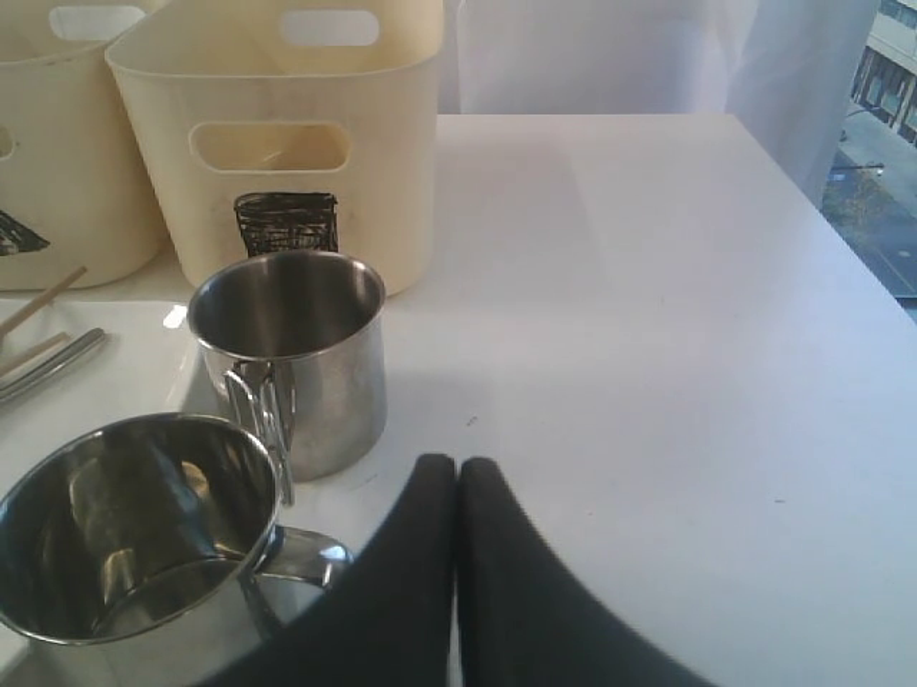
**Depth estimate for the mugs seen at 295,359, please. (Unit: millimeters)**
304 millimeters

